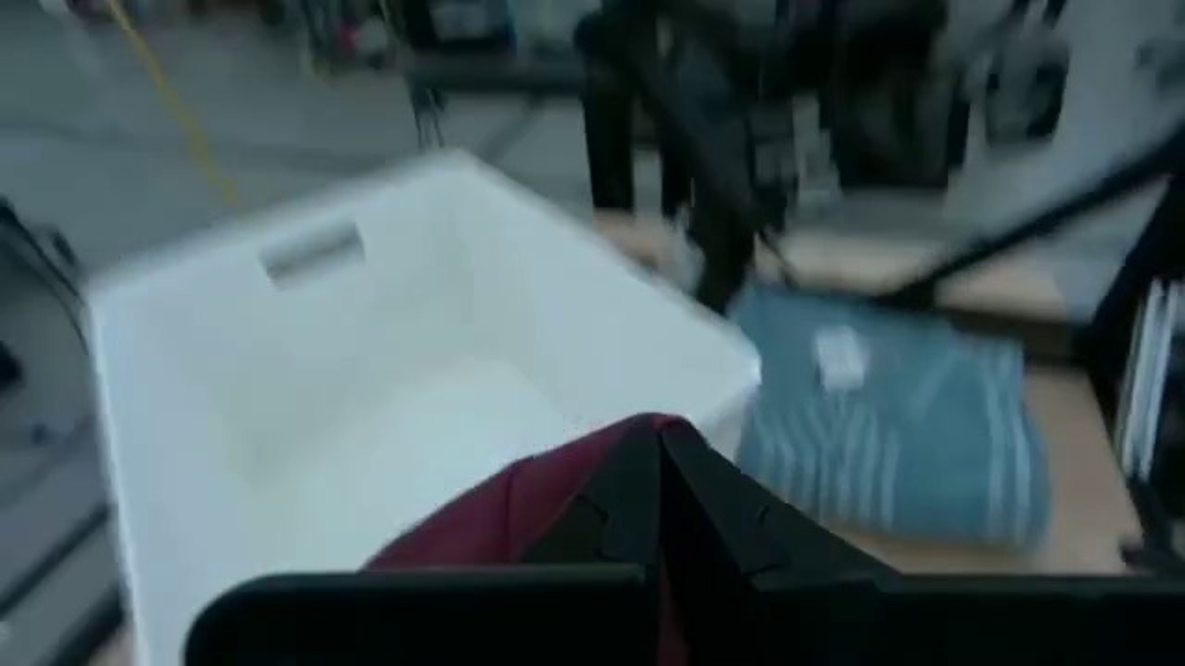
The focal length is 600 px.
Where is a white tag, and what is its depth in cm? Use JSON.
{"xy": [841, 354], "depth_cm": 55.9}
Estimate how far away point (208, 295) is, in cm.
45.8
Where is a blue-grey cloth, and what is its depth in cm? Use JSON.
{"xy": [902, 454], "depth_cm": 46.7}
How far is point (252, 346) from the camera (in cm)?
49.4
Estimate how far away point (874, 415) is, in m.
0.50
